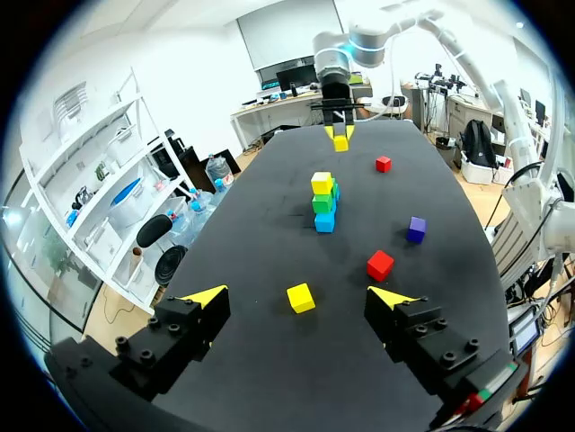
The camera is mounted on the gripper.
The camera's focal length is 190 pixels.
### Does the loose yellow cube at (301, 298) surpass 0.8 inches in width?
yes

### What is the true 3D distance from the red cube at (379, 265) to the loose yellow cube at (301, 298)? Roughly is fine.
5 inches

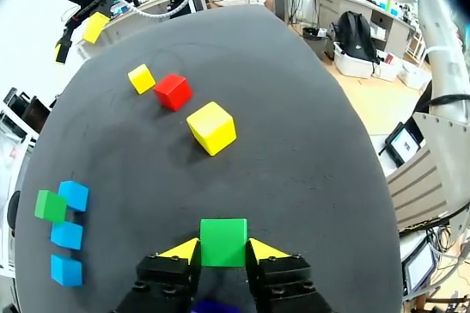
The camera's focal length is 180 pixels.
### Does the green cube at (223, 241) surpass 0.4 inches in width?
yes

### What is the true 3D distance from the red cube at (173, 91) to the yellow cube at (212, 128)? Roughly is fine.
3 inches

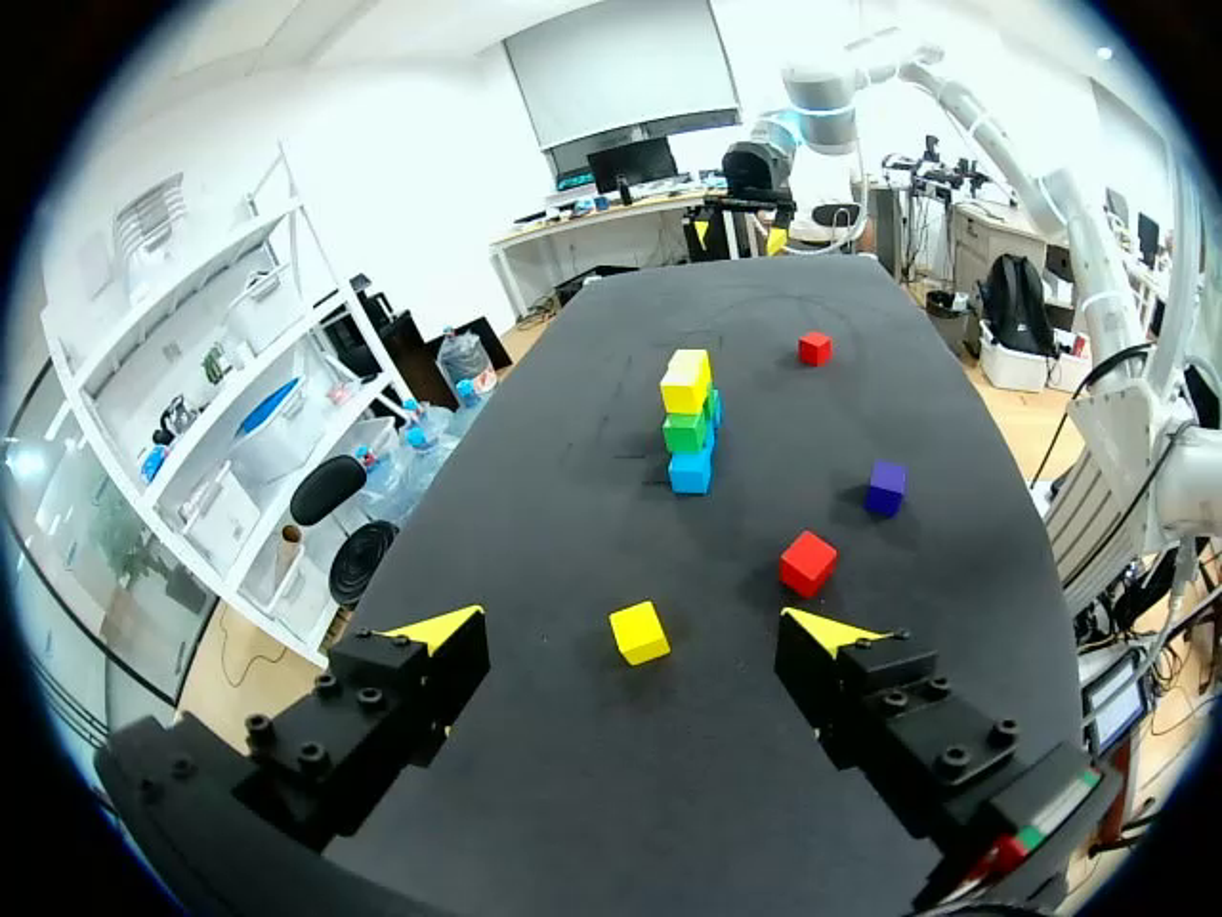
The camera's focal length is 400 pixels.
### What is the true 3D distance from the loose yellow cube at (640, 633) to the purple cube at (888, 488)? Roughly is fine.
9 inches

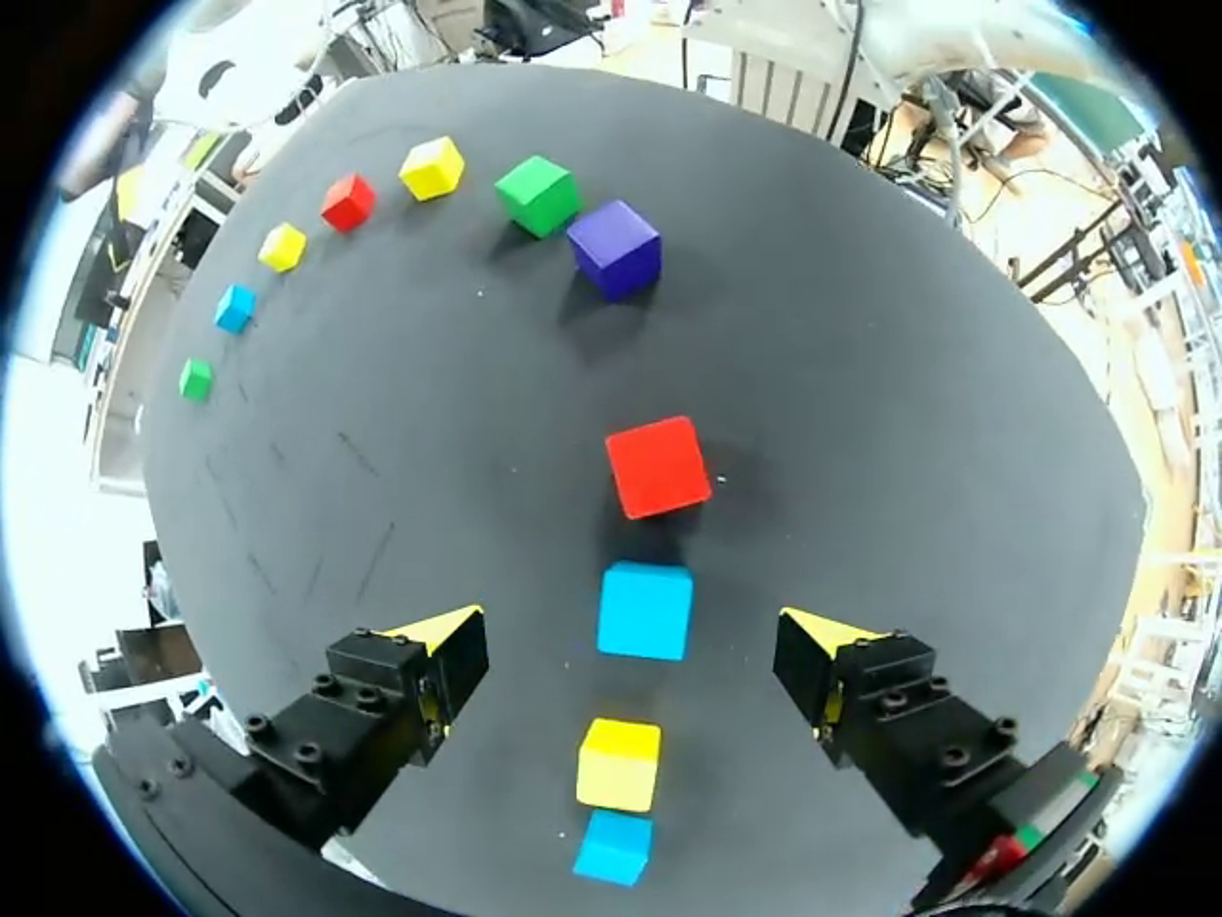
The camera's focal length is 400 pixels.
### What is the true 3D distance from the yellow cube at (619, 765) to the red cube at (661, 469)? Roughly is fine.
5 inches

